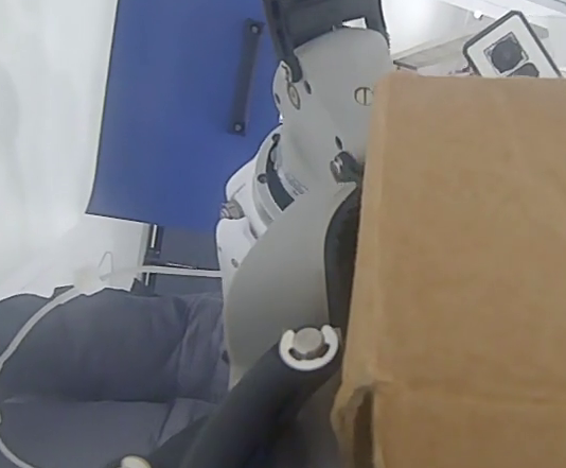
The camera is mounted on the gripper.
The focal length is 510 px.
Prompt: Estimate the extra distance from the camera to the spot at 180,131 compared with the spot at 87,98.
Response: 12.5 centimetres

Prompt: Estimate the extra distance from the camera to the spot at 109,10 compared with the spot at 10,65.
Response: 19.2 centimetres

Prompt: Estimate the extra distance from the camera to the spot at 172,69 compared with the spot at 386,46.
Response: 41.4 centimetres

